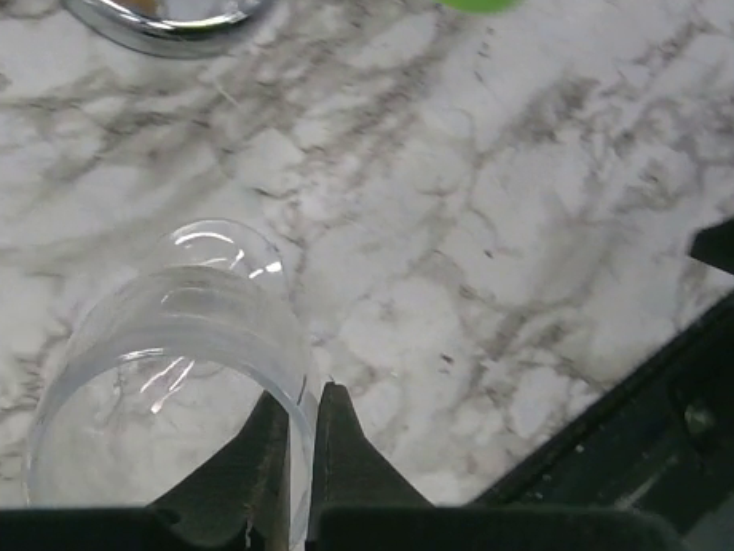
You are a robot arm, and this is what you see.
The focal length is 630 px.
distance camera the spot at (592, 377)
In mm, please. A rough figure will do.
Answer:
467mm
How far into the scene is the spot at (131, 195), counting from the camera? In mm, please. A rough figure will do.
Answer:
339mm
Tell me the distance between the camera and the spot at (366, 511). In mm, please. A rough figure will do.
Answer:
34mm
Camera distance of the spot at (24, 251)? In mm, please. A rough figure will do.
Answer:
314mm
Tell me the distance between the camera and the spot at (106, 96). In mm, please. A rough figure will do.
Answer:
338mm
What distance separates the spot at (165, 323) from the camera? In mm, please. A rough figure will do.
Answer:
150mm
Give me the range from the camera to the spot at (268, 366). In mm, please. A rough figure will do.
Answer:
143mm
